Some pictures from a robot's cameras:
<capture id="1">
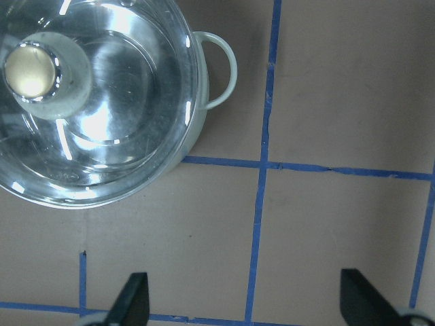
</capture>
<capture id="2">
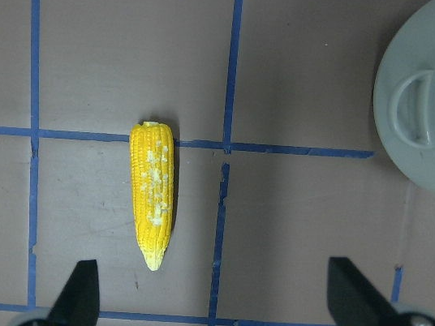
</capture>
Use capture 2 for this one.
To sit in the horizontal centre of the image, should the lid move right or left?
left

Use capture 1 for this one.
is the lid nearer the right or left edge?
left

